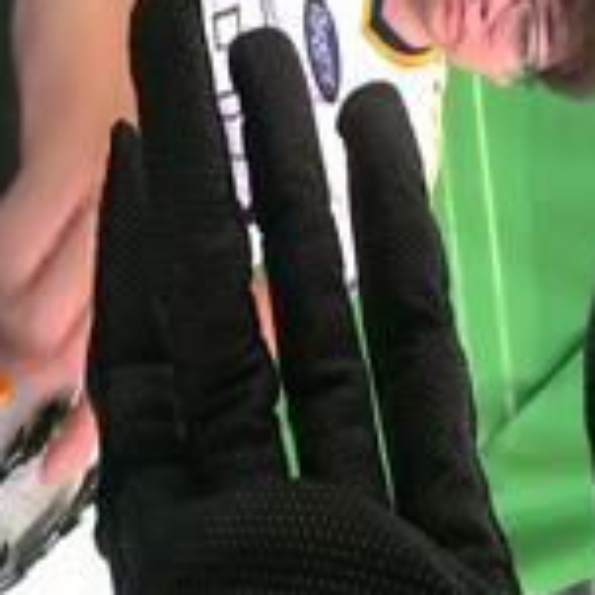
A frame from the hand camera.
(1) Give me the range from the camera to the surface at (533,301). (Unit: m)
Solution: 1.193 metres
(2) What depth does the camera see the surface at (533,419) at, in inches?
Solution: 47.5 inches
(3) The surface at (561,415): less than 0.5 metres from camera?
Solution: no
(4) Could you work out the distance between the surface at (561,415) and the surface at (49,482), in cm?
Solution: 128.0 centimetres
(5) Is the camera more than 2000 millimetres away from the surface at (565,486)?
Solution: no
